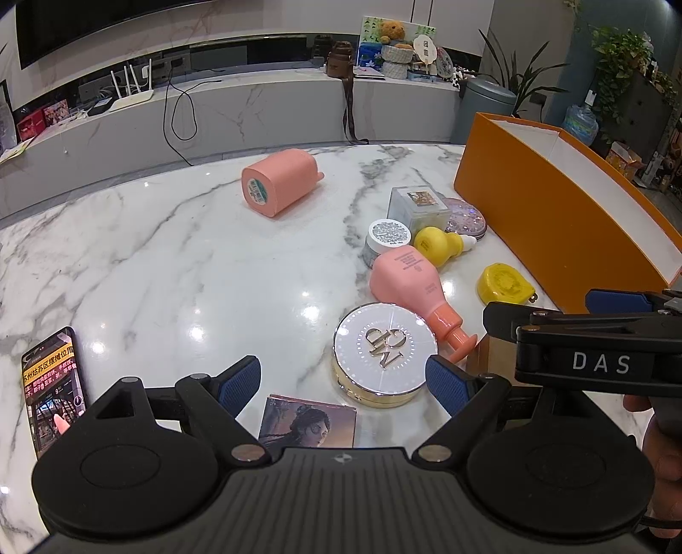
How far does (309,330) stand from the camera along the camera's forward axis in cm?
25.1

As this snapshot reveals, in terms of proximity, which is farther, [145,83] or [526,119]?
[526,119]

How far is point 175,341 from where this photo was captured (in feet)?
0.758

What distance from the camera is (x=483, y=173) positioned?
1.142ft

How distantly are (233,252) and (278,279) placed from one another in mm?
58

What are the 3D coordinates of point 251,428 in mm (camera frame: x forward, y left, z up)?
(195, 62, -99)

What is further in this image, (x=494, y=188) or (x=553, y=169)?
(x=494, y=188)

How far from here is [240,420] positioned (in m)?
0.198

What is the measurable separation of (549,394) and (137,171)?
5.012 feet

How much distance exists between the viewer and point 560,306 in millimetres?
282

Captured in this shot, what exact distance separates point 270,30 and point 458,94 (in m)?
0.949

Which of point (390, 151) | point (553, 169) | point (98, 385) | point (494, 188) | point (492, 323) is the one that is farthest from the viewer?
point (390, 151)

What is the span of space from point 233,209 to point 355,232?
14.2 cm

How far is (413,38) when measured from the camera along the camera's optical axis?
1.206 m

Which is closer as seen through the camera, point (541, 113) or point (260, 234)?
point (260, 234)

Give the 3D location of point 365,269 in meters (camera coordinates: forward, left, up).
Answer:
(0.299, -0.022, 0.013)

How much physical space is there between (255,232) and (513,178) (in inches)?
11.39

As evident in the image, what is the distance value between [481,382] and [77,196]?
1612 mm

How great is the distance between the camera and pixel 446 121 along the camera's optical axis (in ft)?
4.600

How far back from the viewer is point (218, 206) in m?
0.346

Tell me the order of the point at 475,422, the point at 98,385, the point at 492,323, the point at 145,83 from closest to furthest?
the point at 475,422 → the point at 492,323 → the point at 98,385 → the point at 145,83

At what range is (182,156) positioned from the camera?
1176 mm

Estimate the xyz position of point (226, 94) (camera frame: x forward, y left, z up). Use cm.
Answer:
(104.4, 45.9, 75.4)
